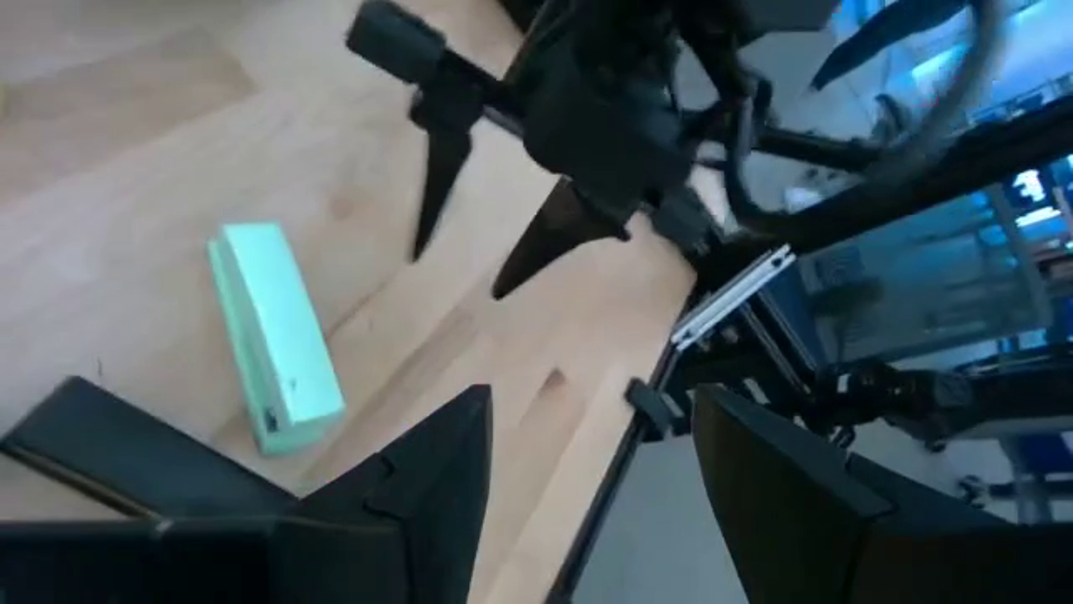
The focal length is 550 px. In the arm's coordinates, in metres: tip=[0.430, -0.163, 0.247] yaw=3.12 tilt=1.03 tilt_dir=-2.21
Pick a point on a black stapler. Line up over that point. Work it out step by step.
Black stapler: at (101, 462)
Going straight down, the gripper lands at: (261, 482)
Error right in the image ≈ -0.058 m
Error up in the image ≈ 0.005 m
Image right, in the arm's axes = (cos(yaw), sin(yaw)) = (cos(3.12), sin(3.12)) = (-1.000, 0.022)
Image up, in the arm's axes = (-sin(yaw), cos(yaw)) = (-0.022, -1.000)
Move = error right × image right + error up × image up = -0.058 × (-1.000, 0.022) + 0.005 × (-0.022, -1.000) = (0.058, -0.006) m
Goal = tip + move = (0.430, -0.163) + (0.058, -0.006) = (0.488, -0.169) m
Length of the move = √(0.058² + (-0.006)²) = 0.058 m
Lined up before the move (within 0.02 m)? 0.058 ≥ 0.02, so no
